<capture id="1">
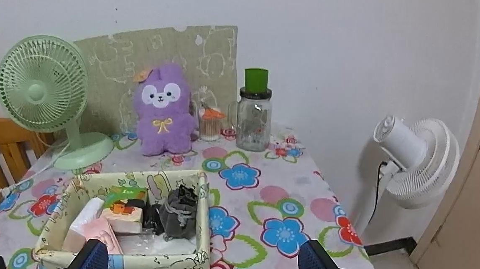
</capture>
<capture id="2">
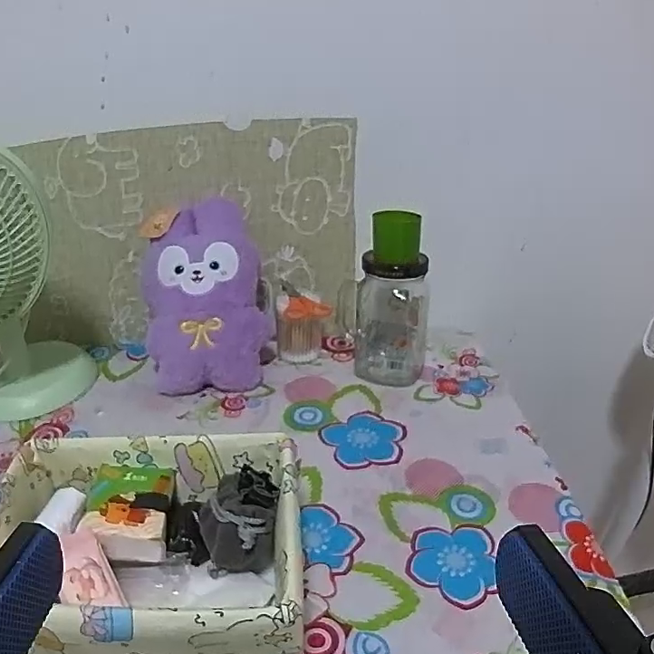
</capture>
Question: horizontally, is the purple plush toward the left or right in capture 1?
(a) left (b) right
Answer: (a) left

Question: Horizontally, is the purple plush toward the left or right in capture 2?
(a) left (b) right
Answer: (a) left

